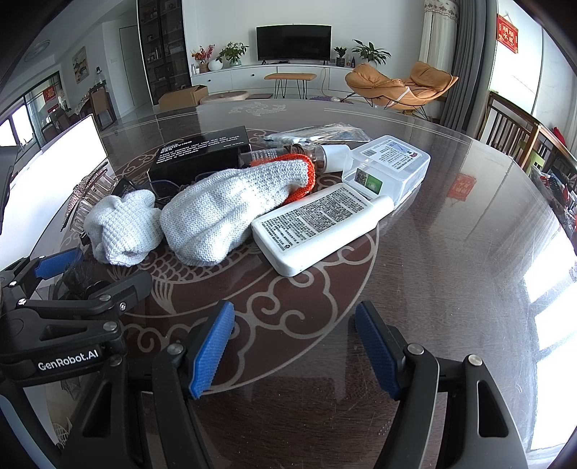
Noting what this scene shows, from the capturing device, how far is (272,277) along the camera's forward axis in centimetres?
15.9

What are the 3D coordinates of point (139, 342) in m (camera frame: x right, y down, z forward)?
(-0.108, 0.071, 0.121)

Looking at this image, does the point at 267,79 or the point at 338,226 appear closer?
the point at 338,226

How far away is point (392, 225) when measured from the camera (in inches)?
7.60

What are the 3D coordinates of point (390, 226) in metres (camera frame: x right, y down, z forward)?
(0.094, -0.017, 0.192)

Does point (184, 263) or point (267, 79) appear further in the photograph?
point (267, 79)

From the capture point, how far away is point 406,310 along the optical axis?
5.45 inches

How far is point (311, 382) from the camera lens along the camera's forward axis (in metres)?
0.113

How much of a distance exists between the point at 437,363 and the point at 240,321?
11.7 cm

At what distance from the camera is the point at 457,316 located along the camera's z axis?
13.1 cm

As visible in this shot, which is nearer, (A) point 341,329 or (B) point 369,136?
(A) point 341,329

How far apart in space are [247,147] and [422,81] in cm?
202.6

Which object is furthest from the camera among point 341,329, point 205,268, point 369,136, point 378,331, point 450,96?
point 450,96

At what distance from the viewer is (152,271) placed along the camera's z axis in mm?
160

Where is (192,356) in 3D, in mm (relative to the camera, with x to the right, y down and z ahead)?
(-38, 43, 73)

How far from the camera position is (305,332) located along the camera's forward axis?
0.133 meters

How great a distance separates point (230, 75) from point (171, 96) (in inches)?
30.79

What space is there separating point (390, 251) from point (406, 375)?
12.3cm

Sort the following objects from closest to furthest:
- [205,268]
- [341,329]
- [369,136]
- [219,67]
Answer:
[341,329] → [205,268] → [369,136] → [219,67]

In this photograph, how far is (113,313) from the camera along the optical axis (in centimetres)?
8.9

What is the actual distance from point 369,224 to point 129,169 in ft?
1.226

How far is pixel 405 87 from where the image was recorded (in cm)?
103.8

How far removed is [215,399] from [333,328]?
88 millimetres
